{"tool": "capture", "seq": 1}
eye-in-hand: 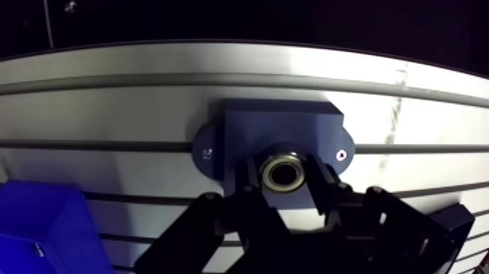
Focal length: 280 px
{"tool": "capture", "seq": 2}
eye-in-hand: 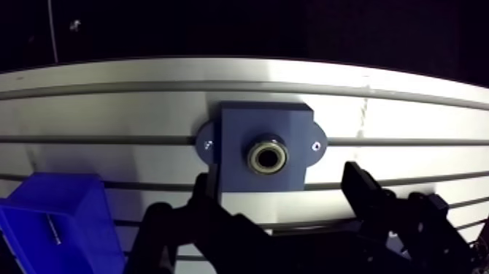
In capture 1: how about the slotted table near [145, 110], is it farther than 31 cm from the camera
No

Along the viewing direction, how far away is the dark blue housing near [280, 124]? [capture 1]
~17.2 cm

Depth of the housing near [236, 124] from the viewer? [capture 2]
~22.2 cm

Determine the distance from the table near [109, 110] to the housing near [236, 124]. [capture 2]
~11.8 cm

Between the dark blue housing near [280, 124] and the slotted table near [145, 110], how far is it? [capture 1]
~9.2 cm

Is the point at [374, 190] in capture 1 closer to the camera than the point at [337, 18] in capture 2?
Yes

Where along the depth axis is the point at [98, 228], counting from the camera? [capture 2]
~23.2 cm

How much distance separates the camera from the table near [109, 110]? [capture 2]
~23.2 cm

